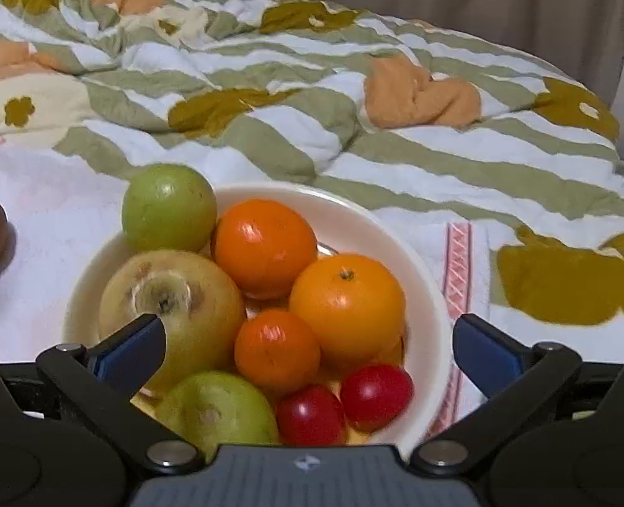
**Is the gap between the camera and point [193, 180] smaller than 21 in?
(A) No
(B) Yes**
(B) Yes

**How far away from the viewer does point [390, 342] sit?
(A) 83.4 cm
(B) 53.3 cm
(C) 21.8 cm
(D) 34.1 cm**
(C) 21.8 cm

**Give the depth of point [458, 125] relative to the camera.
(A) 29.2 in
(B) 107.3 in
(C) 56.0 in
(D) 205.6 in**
(A) 29.2 in

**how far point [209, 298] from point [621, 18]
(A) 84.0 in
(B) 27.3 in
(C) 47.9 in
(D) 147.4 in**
(C) 47.9 in

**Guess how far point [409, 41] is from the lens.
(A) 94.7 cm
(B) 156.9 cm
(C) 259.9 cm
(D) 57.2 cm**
(A) 94.7 cm

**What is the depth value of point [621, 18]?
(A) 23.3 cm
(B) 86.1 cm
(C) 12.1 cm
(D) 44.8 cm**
(B) 86.1 cm

